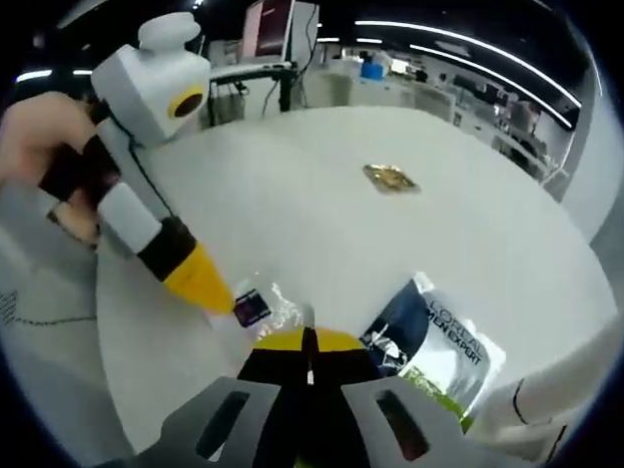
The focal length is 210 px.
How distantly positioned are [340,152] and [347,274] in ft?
0.724

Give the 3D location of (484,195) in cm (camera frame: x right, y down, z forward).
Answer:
(30.2, -6.9, 27.5)

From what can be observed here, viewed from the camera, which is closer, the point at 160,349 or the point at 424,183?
the point at 160,349

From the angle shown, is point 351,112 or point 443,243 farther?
point 351,112

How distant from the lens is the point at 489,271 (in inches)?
6.35

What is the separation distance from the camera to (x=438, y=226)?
20.4 centimetres

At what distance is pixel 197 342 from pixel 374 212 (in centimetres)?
19.6

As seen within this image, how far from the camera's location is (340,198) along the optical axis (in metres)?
0.224

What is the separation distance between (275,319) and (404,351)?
3.43 inches

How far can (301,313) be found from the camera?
0.434ft

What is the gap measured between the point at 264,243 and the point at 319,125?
33.8cm

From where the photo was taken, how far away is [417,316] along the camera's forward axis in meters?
0.128

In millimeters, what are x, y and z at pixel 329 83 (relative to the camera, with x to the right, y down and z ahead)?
(280, -2336, 2667)

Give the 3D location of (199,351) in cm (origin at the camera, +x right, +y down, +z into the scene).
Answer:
(-7.2, 7.5, 10.6)

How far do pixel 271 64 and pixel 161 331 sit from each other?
52.1cm

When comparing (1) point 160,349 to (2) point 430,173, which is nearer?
(1) point 160,349

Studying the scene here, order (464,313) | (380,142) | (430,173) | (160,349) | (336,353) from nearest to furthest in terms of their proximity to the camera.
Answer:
(336,353) < (160,349) < (464,313) < (430,173) < (380,142)

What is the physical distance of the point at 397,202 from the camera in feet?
0.744

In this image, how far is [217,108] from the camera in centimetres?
123.4

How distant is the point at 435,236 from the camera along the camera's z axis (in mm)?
192

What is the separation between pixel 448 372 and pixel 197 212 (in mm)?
260

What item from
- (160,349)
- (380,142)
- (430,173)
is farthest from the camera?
(380,142)

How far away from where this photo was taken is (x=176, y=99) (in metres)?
0.086
